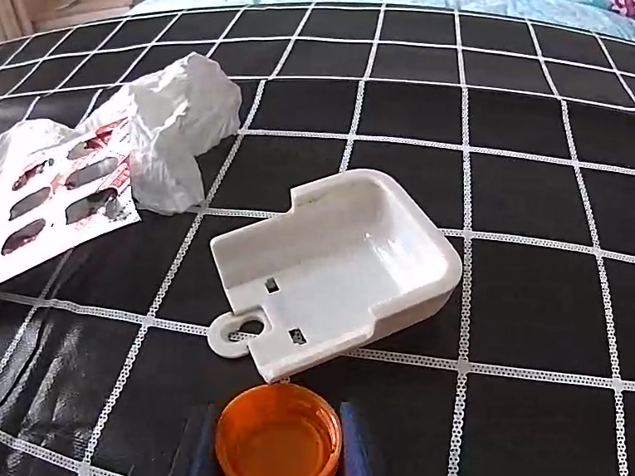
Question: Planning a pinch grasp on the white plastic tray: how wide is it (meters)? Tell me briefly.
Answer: Roughly 0.070 m.

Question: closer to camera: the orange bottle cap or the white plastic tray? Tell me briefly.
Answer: Looks like the orange bottle cap.

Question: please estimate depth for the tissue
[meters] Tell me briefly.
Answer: Close to 0.190 m.

